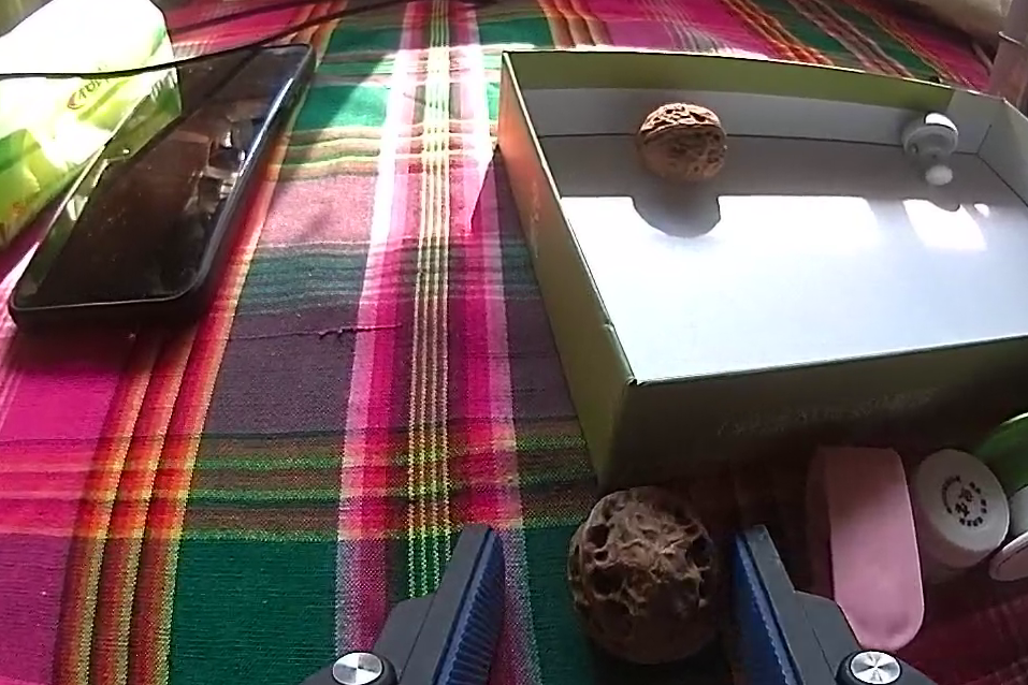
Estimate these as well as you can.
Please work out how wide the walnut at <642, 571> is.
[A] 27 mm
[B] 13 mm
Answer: [A] 27 mm
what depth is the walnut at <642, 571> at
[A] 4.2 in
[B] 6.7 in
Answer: [A] 4.2 in
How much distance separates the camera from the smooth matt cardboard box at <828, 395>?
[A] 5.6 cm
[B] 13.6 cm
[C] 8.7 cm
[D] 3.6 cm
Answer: [B] 13.6 cm
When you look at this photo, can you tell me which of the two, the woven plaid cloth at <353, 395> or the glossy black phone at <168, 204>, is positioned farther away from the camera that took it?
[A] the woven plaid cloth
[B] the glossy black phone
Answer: [B] the glossy black phone
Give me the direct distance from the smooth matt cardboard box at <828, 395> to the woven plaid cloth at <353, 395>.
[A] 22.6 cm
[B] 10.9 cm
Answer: [B] 10.9 cm
